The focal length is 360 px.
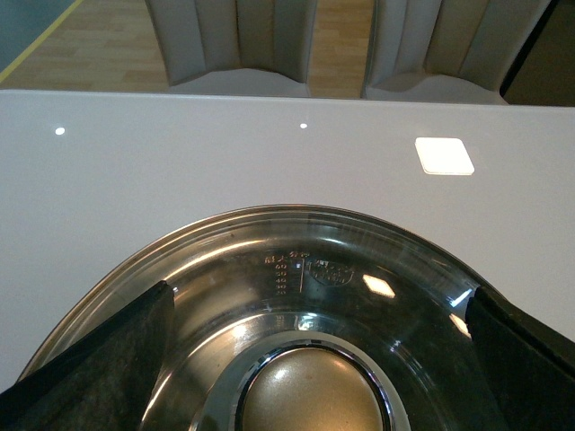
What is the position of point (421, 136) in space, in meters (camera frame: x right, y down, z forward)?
(0.194, -0.122, 0.516)

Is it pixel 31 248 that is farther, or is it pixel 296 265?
pixel 31 248

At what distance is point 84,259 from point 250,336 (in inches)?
9.23

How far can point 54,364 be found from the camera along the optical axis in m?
0.068

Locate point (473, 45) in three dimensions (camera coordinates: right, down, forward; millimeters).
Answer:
(577, -542, 1097)

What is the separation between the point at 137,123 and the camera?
51.8 centimetres

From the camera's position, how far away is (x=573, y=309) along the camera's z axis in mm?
346

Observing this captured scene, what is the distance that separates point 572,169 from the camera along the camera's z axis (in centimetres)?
48.1

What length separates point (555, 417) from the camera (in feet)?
0.236

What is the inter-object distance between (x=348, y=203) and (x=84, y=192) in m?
0.317

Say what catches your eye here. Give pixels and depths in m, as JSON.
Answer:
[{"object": "lid knob", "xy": [311, 395], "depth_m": 0.095}]

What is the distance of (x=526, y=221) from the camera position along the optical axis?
0.419 meters

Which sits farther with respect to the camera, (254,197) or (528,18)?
(528,18)

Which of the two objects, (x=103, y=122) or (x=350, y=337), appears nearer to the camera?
(x=350, y=337)

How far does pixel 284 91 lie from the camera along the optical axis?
43.74 inches

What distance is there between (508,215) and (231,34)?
3.306 feet

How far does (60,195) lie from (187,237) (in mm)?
314

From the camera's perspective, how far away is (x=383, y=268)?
0.210 meters
